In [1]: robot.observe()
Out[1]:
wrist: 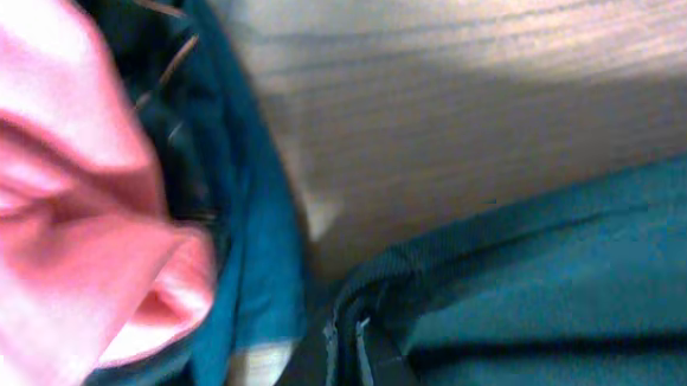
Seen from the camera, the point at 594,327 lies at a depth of 18.4 centimetres.
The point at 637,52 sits 19.7 centimetres from the camera.
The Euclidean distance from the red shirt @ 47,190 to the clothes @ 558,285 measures 20.4 centimetres.
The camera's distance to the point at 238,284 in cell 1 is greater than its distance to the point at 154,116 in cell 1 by 4.4 centimetres.
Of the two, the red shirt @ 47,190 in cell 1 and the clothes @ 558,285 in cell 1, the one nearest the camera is the red shirt.
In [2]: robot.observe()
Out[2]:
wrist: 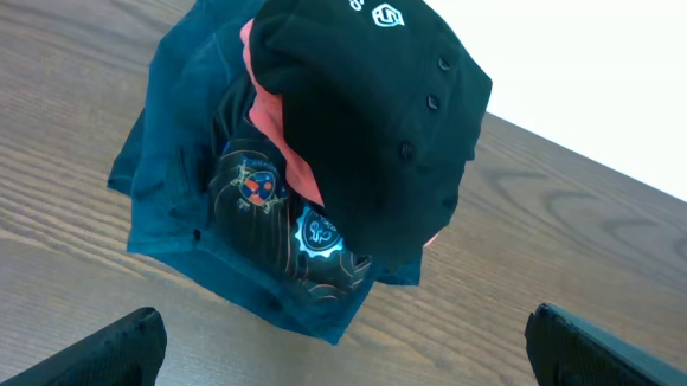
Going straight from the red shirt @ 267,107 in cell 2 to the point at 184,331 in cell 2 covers 21.4 centimetres.
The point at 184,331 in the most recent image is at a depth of 34.5 centimetres.
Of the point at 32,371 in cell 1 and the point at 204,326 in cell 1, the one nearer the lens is the point at 32,371 in cell 1.
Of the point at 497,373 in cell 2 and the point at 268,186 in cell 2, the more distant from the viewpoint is the point at 497,373 in cell 2.
